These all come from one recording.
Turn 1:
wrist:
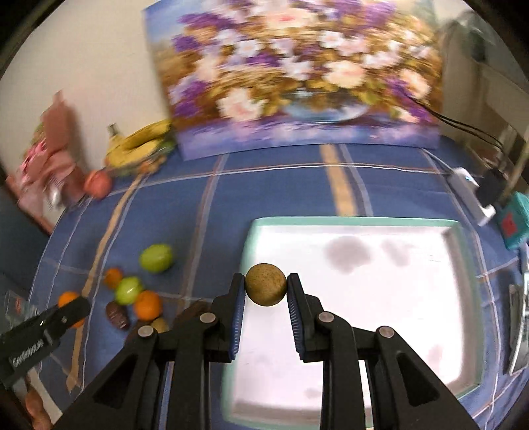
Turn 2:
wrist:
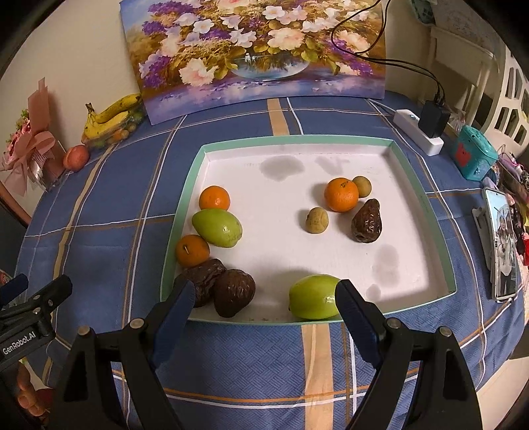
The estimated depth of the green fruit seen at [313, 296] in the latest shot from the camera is 14.5 centimetres.
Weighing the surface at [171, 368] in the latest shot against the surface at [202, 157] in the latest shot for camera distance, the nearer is the surface at [171, 368] in the latest shot.
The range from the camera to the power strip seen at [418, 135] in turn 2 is 26.6 centimetres.
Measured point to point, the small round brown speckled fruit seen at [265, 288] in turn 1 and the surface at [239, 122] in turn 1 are 33.9 centimetres apart.
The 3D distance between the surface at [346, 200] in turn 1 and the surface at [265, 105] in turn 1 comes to 22.3 centimetres.
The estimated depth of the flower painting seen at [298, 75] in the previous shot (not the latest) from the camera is 27.8 centimetres.
